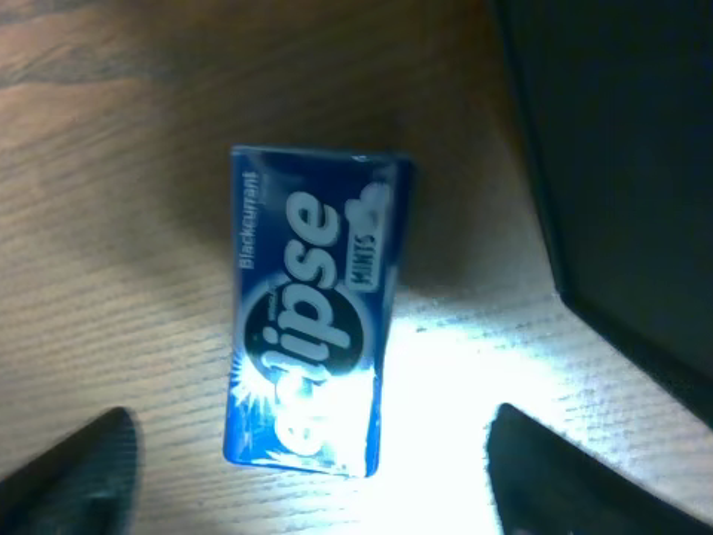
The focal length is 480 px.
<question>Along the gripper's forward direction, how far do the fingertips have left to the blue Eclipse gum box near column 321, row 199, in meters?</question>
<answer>0.023 meters</answer>
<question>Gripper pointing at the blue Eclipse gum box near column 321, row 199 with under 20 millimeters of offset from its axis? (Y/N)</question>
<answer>N</answer>
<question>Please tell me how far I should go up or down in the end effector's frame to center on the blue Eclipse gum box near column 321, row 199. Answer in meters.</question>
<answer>up: 0.042 meters</answer>
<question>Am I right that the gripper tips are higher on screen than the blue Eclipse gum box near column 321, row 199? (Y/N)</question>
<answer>N</answer>
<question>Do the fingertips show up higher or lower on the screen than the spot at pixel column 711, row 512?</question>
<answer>higher</answer>
